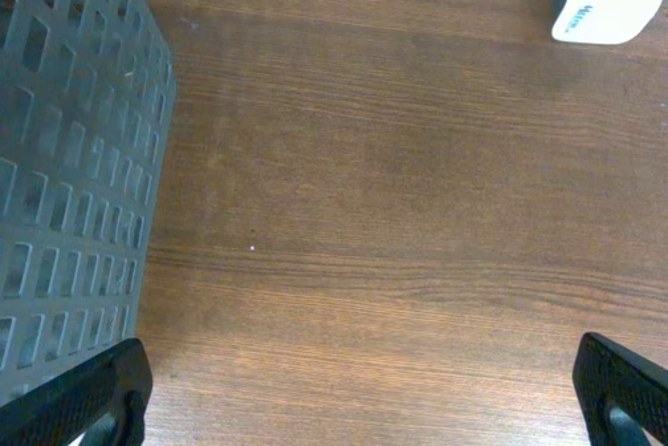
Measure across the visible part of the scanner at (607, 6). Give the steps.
True span: about 9.5 cm
Endpoints: (556, 6), (660, 6)
Apparent span = 660 - 556 = 104 px
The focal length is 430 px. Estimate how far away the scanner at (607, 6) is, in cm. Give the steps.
Depth = focal length * true span / apparent span = 430 * 9.5 / 104 = 39.3 cm
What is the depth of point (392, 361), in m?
0.390
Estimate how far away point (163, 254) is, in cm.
40.3
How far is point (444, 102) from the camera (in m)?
0.442
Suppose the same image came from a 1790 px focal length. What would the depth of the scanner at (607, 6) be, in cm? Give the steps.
Depth = focal length * true span / apparent span = 1790 * 9.5 / 104 = 163.5 cm
